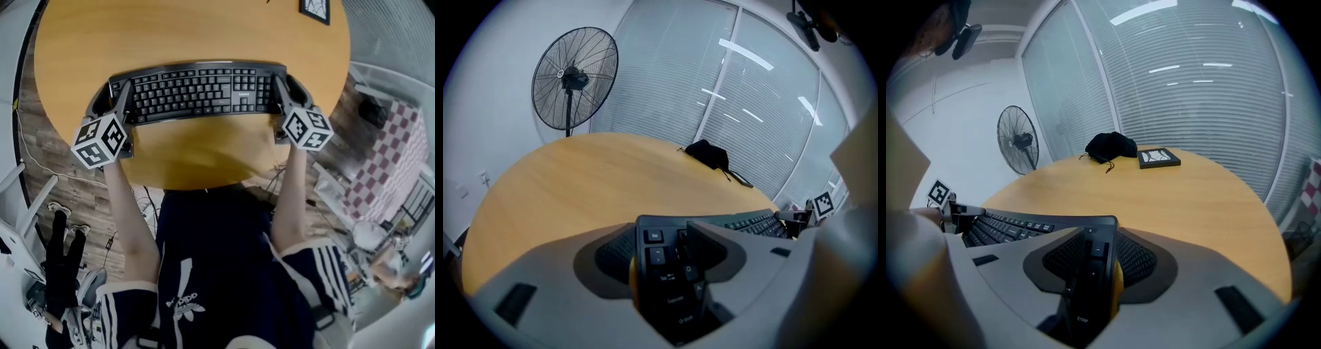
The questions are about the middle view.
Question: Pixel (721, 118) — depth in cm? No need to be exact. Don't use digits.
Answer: Sixty-three centimetres.

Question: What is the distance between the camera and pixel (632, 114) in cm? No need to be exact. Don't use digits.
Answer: Seventy-five centimetres.

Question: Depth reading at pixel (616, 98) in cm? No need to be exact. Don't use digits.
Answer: Seventy-one centimetres.

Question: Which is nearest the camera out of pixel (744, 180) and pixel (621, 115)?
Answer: Pixel (744, 180).

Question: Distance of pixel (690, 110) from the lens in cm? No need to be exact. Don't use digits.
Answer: Sixty-six centimetres.

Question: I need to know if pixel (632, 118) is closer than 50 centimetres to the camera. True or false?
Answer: False.

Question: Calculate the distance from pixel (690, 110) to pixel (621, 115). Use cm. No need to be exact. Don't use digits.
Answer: Fifty-six centimetres.

